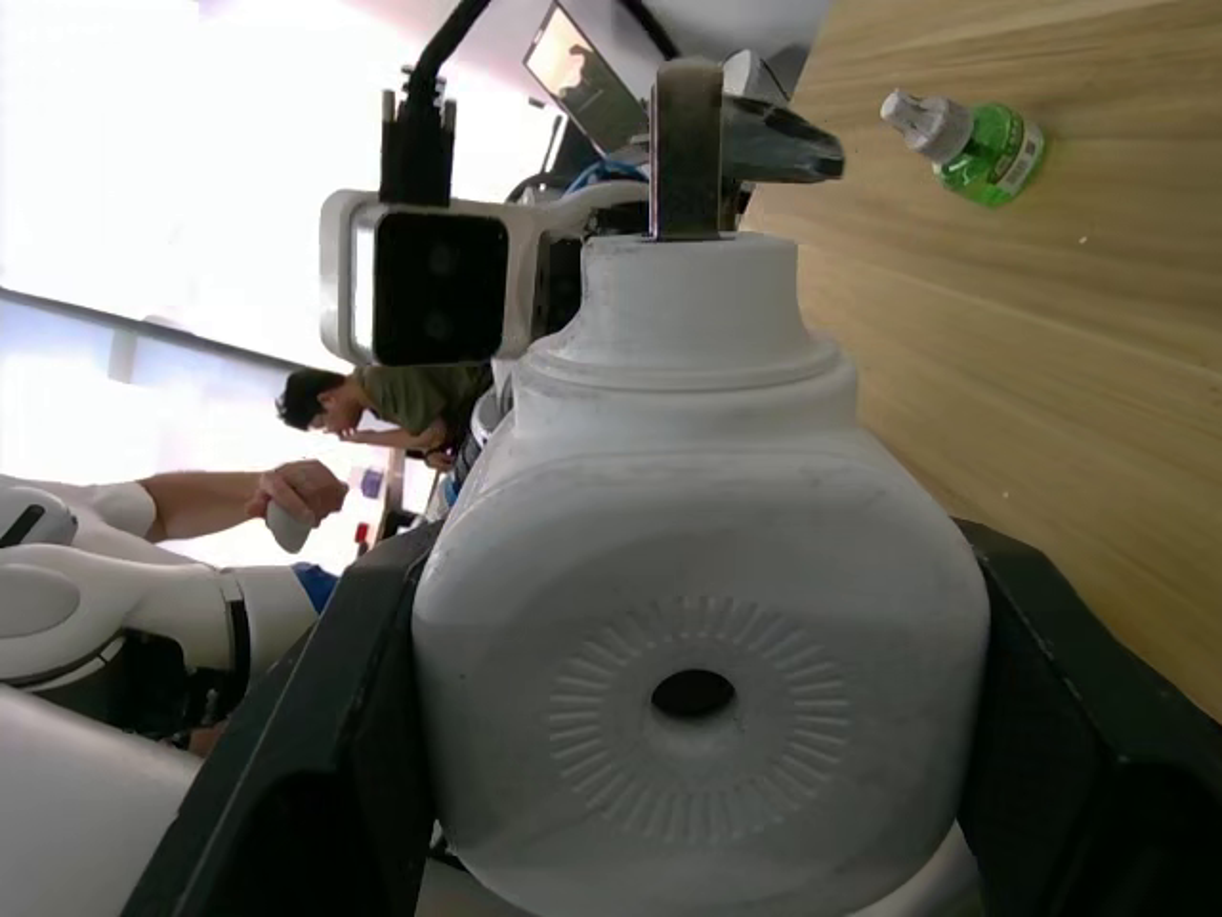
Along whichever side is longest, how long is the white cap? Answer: Best guess, 4.5 centimeters.
